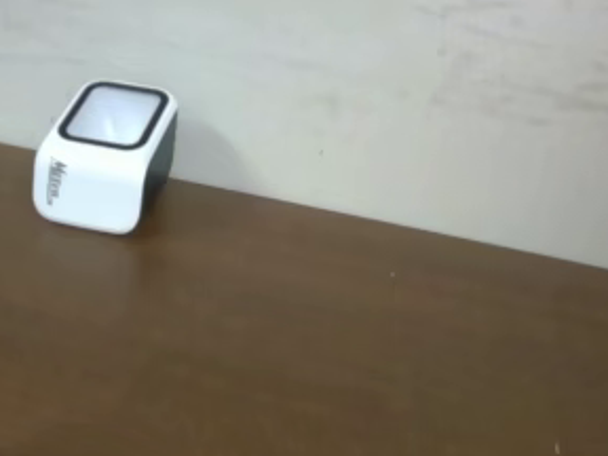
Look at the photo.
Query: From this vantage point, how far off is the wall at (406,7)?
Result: 57 centimetres.
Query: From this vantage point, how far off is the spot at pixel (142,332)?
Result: 42 centimetres.
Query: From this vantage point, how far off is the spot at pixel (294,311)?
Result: 48 centimetres.
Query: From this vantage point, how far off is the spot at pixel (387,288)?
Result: 53 centimetres.
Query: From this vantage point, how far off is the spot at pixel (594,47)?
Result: 56 centimetres.
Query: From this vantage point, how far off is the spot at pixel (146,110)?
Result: 56 centimetres.
